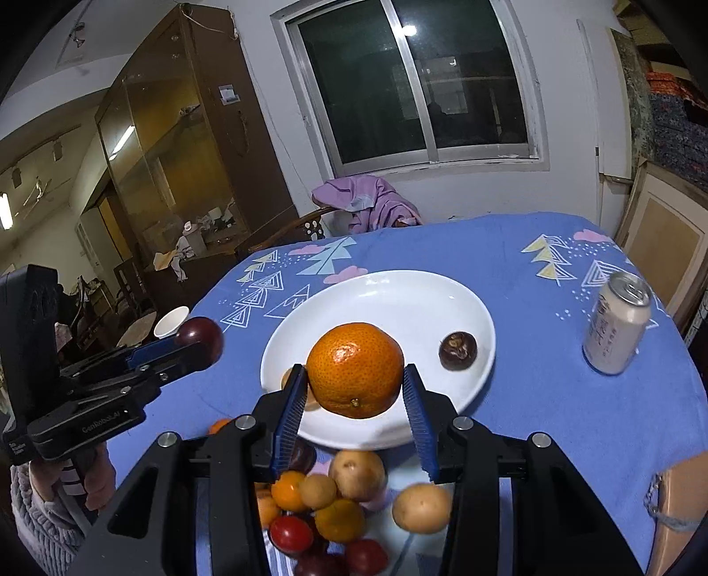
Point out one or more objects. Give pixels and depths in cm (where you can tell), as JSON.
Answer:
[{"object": "orange", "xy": [355, 370], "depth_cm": 11.0}, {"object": "grey knitted sleeve", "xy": [44, 523]}, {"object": "drink can", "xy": [617, 323]}]

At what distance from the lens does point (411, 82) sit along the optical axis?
38.90 inches

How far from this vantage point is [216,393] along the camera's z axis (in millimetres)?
327

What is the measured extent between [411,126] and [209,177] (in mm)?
1048

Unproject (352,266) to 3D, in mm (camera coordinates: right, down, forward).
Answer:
(-7, -66, 495)

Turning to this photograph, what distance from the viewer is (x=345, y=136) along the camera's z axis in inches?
52.14

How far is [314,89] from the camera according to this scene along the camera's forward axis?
114.5 cm

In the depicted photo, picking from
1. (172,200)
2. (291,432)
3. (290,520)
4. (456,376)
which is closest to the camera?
(291,432)

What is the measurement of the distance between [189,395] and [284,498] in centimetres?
25.5

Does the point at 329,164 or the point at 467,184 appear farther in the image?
the point at 329,164

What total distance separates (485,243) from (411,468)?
0.389m

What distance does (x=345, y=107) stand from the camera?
1212 millimetres

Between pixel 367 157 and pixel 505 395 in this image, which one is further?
pixel 367 157

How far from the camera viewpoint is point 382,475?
0.181 m

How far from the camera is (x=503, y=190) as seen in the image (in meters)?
1.093

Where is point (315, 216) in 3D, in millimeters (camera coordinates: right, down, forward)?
(-185, -389, 1191)

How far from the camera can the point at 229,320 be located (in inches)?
18.74

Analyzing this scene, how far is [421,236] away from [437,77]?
1.101m
